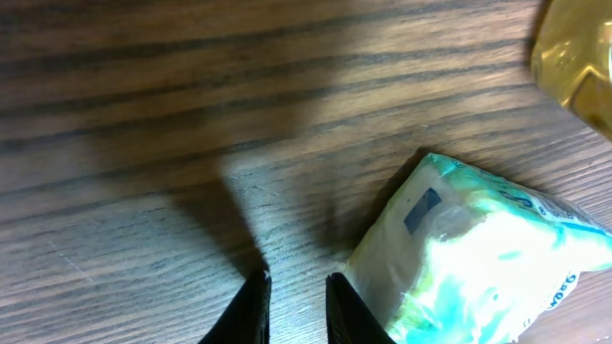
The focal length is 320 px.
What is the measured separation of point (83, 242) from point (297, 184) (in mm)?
50

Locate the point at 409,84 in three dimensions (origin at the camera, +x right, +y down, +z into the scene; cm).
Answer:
(2.3, -1.9, 7.0)

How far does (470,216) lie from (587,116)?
0.110 ft

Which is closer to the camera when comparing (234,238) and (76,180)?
(76,180)

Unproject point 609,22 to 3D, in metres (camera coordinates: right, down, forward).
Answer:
(0.059, -0.029, 0.062)

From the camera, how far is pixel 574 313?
0.22 meters

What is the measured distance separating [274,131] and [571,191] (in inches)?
4.70

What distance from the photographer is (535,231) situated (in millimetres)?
77

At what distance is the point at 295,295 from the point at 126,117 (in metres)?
0.08

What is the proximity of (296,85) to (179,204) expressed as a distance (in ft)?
0.12

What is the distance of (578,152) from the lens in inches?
4.13

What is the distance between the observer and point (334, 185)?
82mm

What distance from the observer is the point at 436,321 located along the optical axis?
8.1 centimetres

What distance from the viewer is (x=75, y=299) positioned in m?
0.08

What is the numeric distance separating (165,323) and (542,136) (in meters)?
0.13

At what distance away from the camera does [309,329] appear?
128 mm

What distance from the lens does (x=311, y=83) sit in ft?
0.21

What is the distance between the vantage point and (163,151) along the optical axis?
0.06 meters

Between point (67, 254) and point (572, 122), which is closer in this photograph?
point (67, 254)

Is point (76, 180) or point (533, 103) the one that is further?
point (533, 103)

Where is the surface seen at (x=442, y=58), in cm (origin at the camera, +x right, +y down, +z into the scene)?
(2.9, -2.4, 6.8)
